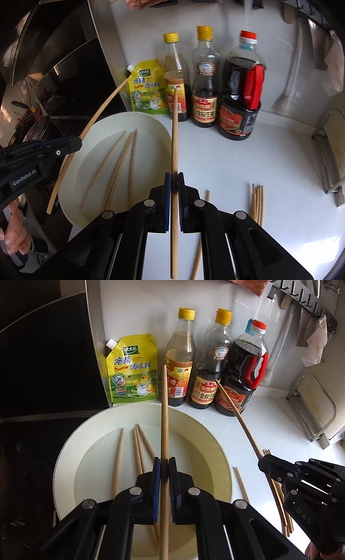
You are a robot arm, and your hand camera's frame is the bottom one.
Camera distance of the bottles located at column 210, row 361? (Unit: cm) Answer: 30.3
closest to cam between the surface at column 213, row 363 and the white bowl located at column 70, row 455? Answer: white bowl located at column 70, row 455
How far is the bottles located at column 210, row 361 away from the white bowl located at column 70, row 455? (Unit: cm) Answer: 33.7
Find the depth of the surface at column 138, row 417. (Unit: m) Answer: 0.308
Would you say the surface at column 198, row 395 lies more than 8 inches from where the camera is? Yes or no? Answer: Yes.
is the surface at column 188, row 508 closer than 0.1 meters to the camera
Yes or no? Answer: Yes.
